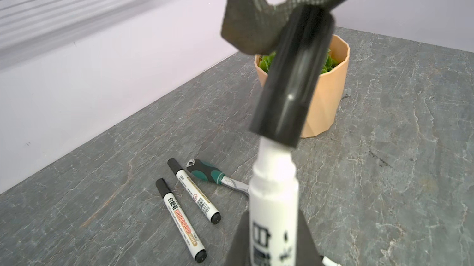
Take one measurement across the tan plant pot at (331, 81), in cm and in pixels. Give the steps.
Physical size ≈ 14.1 cm
Opposite edges: (315, 135), (344, 41)
Size in the image = √((344 - 315)² + (135 - 41)²) = 98 px
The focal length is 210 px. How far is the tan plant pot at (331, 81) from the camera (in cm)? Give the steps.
Depth = focal length × physical size / size in the image = 210 × 14.1 / 98 = 30.2 cm
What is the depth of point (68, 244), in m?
0.288
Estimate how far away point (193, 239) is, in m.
0.254
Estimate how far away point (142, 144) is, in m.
0.407
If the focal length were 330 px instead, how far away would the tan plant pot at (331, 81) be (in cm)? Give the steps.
Depth = focal length × physical size / size in the image = 330 × 14.1 / 98 = 47.5 cm
